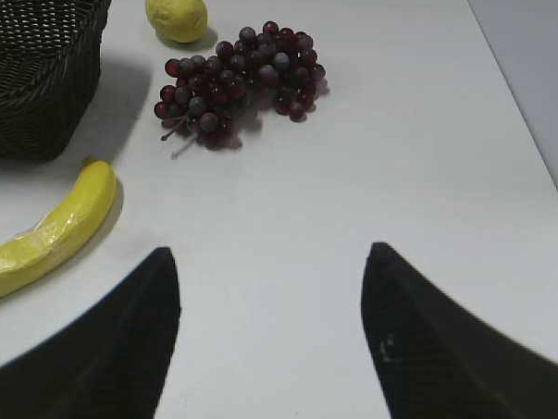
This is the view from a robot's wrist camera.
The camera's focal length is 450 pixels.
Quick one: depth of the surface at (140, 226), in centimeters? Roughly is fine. approximately 41 cm
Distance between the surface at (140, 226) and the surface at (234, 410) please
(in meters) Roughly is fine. approximately 0.18 m
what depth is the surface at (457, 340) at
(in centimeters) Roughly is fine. approximately 8 cm
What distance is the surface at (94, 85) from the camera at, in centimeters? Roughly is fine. approximately 50 cm
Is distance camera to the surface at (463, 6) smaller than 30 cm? no
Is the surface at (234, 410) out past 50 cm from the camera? no
